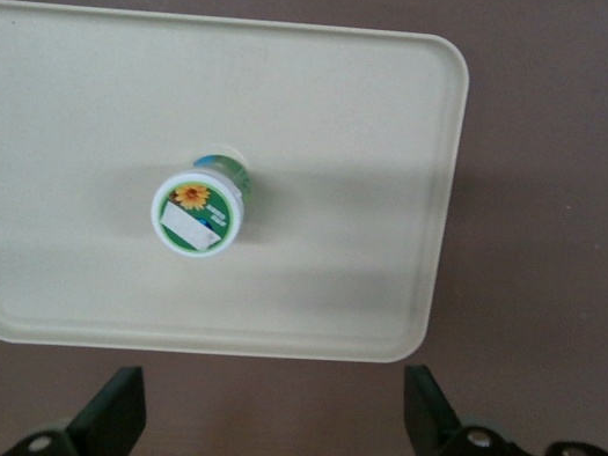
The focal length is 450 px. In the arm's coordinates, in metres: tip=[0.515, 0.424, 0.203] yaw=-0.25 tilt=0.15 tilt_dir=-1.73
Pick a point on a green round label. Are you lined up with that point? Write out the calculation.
Green round label: at (198, 212)
Where the gripper would land: (289, 210)
Offset right in the picture ≈ -0.053 m
Offset up in the picture ≈ 0.024 m
Picture right, in the arm's axes = (cos(yaw), sin(yaw)) = (cos(-0.25), sin(-0.25)) = (0.969, -0.247)
Picture up, in the arm's axes = (-sin(yaw), cos(yaw)) = (0.247, 0.969)
Move = offset right × picture right + offset up × picture up = -0.053 × (0.969, -0.247) + 0.024 × (0.247, 0.969) = (-0.045, 0.036) m
New position = tip + move = (0.515, 0.424) + (-0.045, 0.036) = (0.470, 0.460) m
Length of the move = √((-0.045)² + 0.036²) = 0.058 m
Lined up (within 0.02 m)? 0.058 ≥ 0.02, so no
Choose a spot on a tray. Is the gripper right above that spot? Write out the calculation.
Tray: at (67, 89)
Where the gripper would land: (289, 210)
Offset right in the picture ≈ -0.161 m
Offset up in the picture ≈ 0.098 m
Picture right, in the arm's axes = (cos(yaw), sin(yaw)) = (cos(-0.25), sin(-0.25)) = (0.969, -0.247)
Picture up, in the arm's axes = (-sin(yaw), cos(yaw)) = (0.247, 0.969)
Move = offset right × picture right + offset up × picture up = -0.161 × (0.969, -0.247) + 0.098 × (0.247, 0.969) = (-0.132, 0.135) m
New position = tip + move = (0.515, 0.424) + (-0.132, 0.135) = (0.383, 0.559) m
Length of the move = √((-0.132)² + 0.135²) = 0.189 m
Lined up (within 0.02 m)? 0.189 ≥ 0.02, so no
